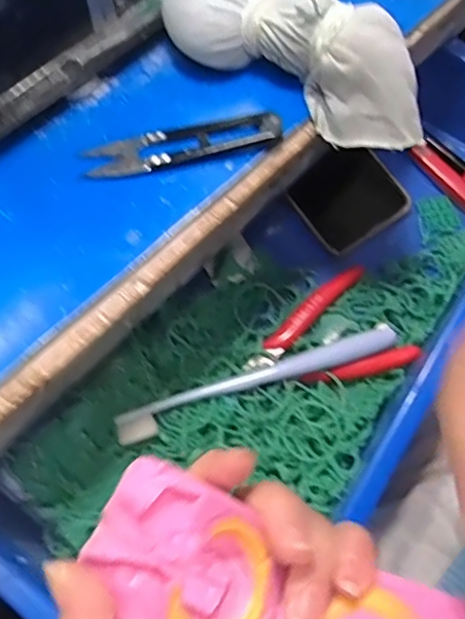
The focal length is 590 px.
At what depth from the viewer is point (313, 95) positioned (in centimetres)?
29.6

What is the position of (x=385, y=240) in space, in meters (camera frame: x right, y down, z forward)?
(0.113, -0.052, 0.435)

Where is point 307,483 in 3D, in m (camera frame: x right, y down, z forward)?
(0.044, 0.101, 0.360)

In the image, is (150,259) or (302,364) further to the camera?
(302,364)

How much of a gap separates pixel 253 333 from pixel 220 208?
13.7 cm

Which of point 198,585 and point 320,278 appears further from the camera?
point 320,278

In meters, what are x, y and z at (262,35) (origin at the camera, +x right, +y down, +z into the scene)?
(0.015, -0.138, 0.282)

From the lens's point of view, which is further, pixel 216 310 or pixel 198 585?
pixel 216 310

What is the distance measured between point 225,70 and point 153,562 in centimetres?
23.5

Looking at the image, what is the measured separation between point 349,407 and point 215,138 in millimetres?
189

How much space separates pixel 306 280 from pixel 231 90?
157mm

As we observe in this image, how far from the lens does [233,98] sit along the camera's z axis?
305 mm

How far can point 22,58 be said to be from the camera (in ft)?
0.929

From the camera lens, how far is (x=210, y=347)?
0.400 m

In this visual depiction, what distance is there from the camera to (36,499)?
36.7 cm

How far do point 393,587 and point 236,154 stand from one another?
196mm

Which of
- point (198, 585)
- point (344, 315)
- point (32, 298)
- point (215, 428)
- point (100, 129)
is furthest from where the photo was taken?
point (344, 315)

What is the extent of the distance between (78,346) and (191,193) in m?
0.090

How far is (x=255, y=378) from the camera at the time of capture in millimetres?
383

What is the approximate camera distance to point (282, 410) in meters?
0.378

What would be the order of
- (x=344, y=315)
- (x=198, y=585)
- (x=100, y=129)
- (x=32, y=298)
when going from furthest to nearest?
1. (x=344, y=315)
2. (x=100, y=129)
3. (x=32, y=298)
4. (x=198, y=585)

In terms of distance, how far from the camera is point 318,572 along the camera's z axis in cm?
20.9

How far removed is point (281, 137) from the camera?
298mm
